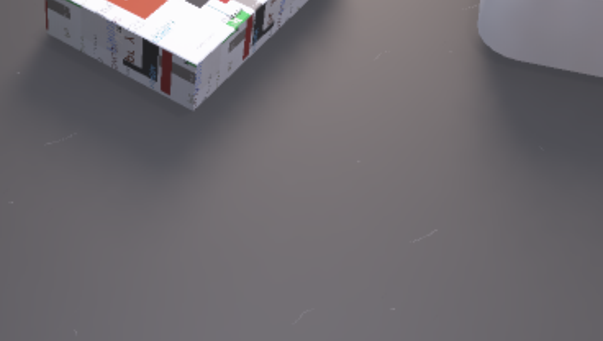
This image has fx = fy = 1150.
> Guess how far the surface at x=577, y=56 is from the lens.
a: 164.3 cm
b: 76.7 cm
c: 352.0 cm
b
> Calculate the distance from the surface at x=140, y=307 to the surface at x=179, y=100.
a: 74.1 cm
b: 33.9 cm
c: 7.1 cm
d: 15.5 cm
d
> depth from camera for the surface at x=508, y=268
a: 65.4 cm
b: 93.3 cm
c: 133.0 cm
d: 189.6 cm
a
> distance camera the surface at x=251, y=187
a: 67.1 cm
b: 32.1 cm
a
> Let me know whether the surface at x=179, y=100 is farther from the camera than 99 cm.
a: Yes
b: No
b
> From the viewpoint of this shot, is the surface at x=140, y=307 under 35 cm away?
a: Yes
b: No
b
